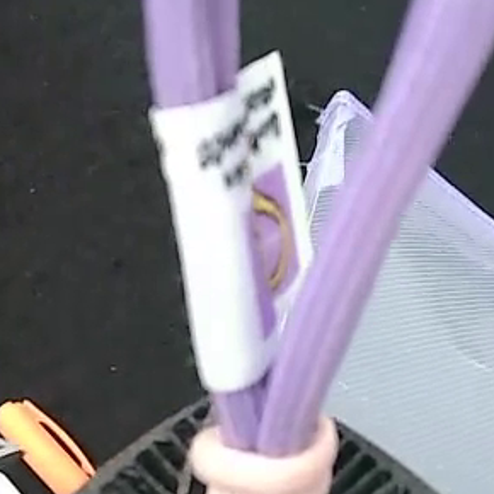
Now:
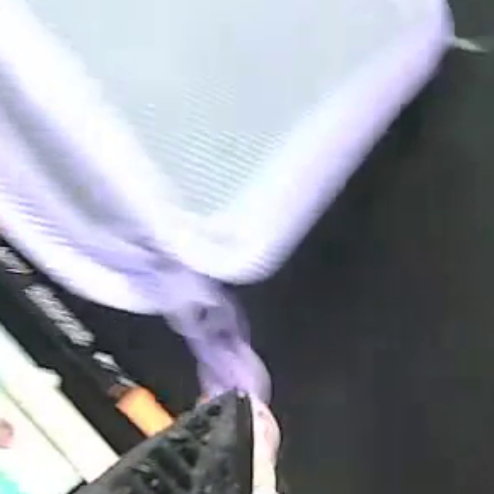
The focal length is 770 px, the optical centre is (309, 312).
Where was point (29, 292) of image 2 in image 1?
out of view
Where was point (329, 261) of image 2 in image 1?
out of view
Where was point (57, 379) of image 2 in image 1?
out of view
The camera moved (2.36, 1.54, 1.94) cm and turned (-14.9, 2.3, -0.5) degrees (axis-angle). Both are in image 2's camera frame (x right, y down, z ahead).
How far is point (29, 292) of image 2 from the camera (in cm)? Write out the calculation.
Same point in image 1: out of view, so can't triangulate
Estimated depth: about 26.2 cm
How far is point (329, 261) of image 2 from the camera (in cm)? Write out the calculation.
Same point in image 1: out of view, so can't triangulate
Estimated depth: about 28.7 cm
